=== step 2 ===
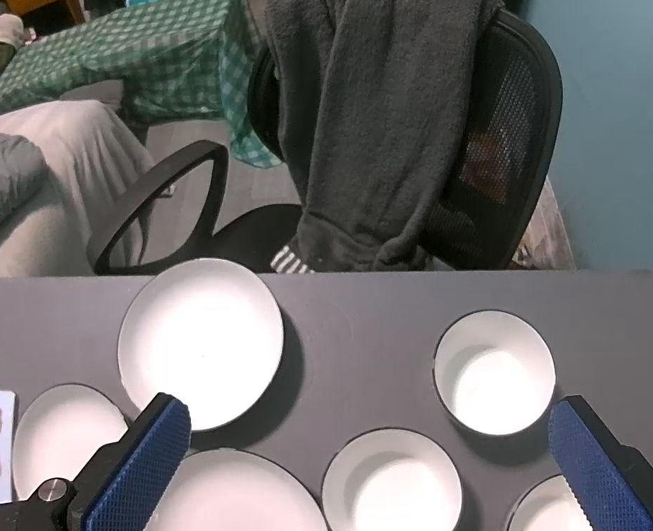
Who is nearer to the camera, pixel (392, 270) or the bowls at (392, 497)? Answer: The bowls at (392, 497).
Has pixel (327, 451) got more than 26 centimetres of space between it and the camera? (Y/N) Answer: Y.
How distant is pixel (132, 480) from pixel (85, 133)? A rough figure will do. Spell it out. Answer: One hundred eighteen centimetres.
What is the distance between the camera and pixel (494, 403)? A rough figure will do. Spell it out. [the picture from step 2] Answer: Thirty-five centimetres.
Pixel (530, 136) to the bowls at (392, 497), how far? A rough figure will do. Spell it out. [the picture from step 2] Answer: Thirty-six centimetres.
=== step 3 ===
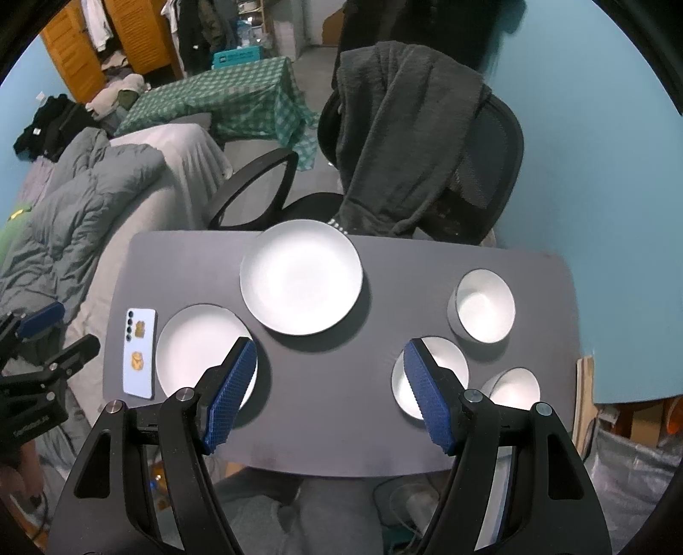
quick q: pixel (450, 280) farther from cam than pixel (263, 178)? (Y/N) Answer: N.
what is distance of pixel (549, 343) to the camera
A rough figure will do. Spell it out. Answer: Thirty-five centimetres.
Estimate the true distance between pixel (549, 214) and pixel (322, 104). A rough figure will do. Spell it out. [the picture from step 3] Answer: One hundred fifty-five centimetres.
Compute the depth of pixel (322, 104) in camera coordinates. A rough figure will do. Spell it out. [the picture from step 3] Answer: One hundred forty-nine centimetres.
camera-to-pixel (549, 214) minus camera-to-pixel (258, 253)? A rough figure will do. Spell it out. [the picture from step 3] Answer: Nine centimetres.
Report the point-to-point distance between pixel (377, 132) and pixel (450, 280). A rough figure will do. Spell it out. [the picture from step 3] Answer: Thirty-one centimetres.
